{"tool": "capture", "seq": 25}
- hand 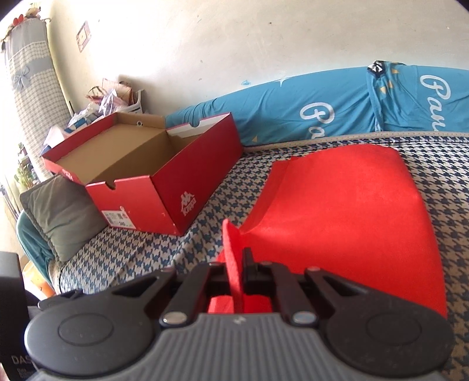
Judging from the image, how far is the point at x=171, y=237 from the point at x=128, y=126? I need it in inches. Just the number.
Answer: 19.6
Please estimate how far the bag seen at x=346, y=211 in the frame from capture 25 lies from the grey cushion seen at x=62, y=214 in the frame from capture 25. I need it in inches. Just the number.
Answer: 22.5
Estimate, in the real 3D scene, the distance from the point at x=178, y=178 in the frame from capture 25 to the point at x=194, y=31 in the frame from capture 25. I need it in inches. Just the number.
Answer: 22.1
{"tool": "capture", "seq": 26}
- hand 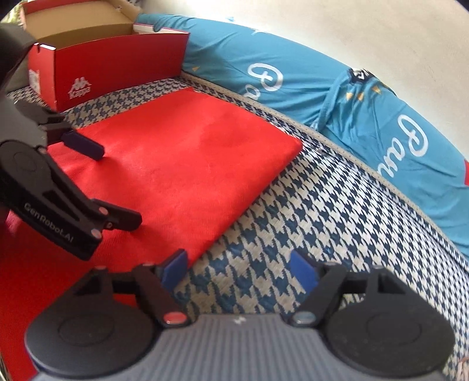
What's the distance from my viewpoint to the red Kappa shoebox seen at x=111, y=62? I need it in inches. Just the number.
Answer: 10.9
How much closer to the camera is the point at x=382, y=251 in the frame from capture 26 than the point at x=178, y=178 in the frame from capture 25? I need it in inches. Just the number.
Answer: 4.9
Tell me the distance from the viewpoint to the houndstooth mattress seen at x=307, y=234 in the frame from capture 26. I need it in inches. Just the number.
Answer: 8.6
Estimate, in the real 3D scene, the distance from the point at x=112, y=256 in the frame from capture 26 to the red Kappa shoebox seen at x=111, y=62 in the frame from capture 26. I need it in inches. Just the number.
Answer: 13.6
